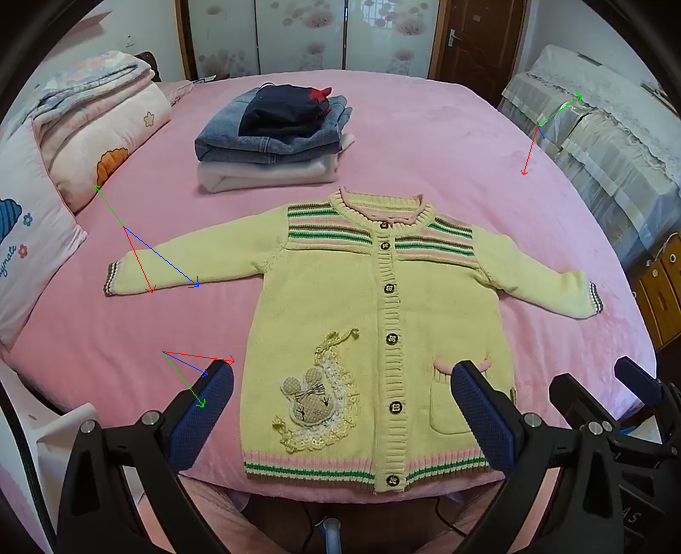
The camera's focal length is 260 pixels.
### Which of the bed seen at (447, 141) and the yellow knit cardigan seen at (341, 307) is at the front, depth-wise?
the yellow knit cardigan

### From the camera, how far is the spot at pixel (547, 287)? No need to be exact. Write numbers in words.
three hundred thirty-two millimetres

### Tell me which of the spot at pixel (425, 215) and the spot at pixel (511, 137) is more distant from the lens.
the spot at pixel (511, 137)

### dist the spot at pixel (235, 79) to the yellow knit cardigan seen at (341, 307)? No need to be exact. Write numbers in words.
one thousand six hundred twenty-two millimetres

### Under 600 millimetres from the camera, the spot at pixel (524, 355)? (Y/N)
Y

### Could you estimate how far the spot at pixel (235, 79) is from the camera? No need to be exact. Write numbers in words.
one thousand one hundred one millimetres

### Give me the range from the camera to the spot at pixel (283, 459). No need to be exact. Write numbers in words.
two hundred fifteen millimetres

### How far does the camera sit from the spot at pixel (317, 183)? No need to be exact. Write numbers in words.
four hundred forty-six millimetres

